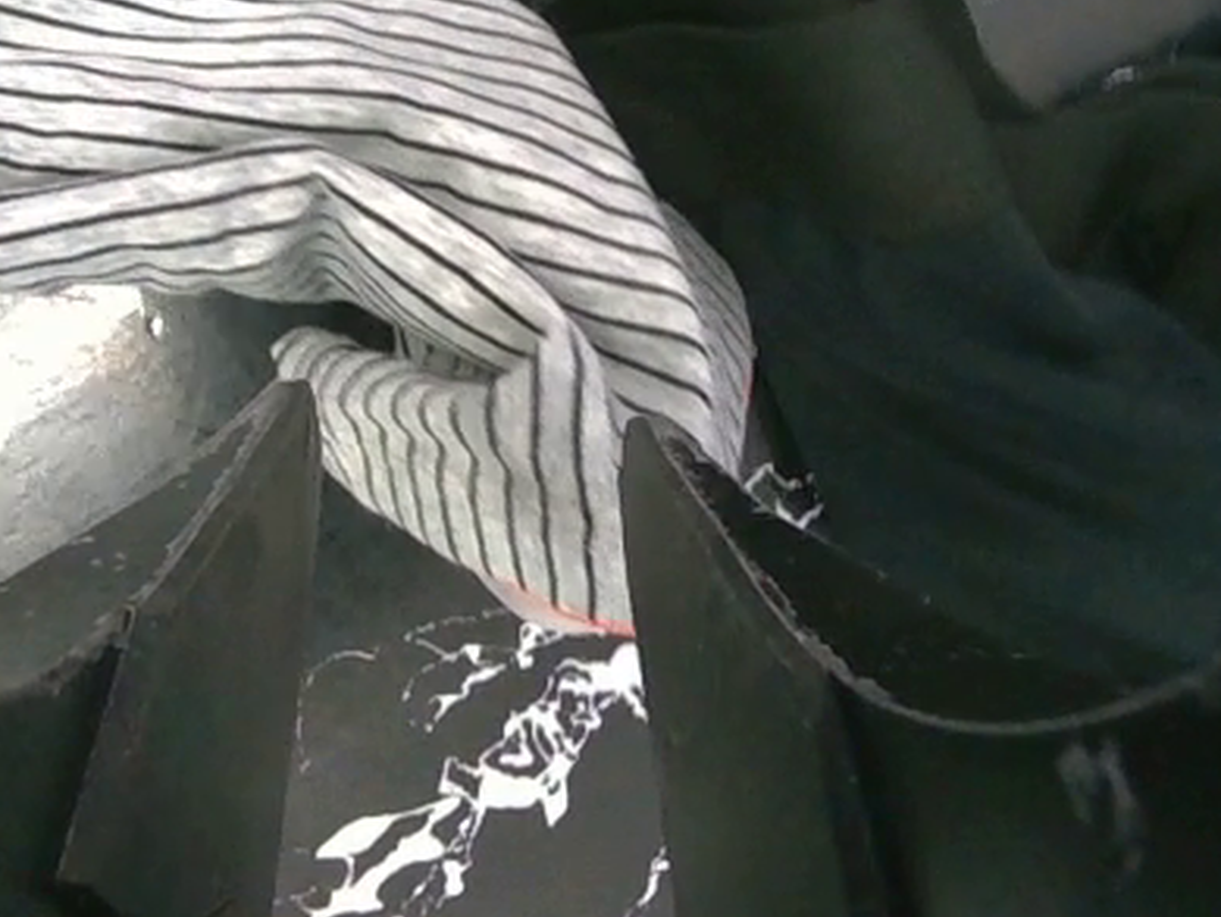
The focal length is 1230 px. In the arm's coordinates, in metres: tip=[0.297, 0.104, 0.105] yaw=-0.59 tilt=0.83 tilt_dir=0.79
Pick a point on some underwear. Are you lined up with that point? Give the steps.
Underwear: at (461, 461)
Going straight down, the gripper lands at: (412, 398)
Error right in the picture: about 0.006 m
Error up in the picture: about -0.008 m
Picture right, in the arm's axes = (cos(yaw), sin(yaw)) = (cos(-0.59), sin(-0.59)) = (0.831, -0.556)
Picture up, in the arm's axes = (-sin(yaw), cos(yaw)) = (0.556, 0.831)
Move = error right * picture right + error up * picture up = 0.006 * (0.831, -0.556) + (-0.008) * (0.556, 0.831) = (0.001, -0.010) m
Goal = tip + move = (0.297, 0.104) + (0.001, -0.010) = (0.298, 0.094) m
Length of the move = sqrt(0.001^2 + (-0.010)^2) = 0.010 m
Lined up (within 0.02 m)? 0.010 < 0.02, so yes
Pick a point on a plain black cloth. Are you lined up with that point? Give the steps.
Plain black cloth: at (962, 333)
Going straight down, the gripper lands at: (412, 398)
Error right in the picture: about 0.091 m
Error up in the picture: about 0.008 m
Picture right, in the arm's axes = (cos(yaw), sin(yaw)) = (cos(-0.59), sin(-0.59)) = (0.831, -0.556)
Picture up, in the arm's axes = (-sin(yaw), cos(yaw)) = (0.556, 0.831)
Move = error right * picture right + error up * picture up = 0.091 * (0.831, -0.556) + 0.008 * (0.556, 0.831) = (0.080, -0.044) m
Goal = tip + move = (0.297, 0.104) + (0.080, -0.044) = (0.377, 0.060) m
Length of the move = sqrt(0.080^2 + (-0.044)^2) = 0.091 m
Lined up (within 0.02 m)? 0.091 >= 0.02, so no
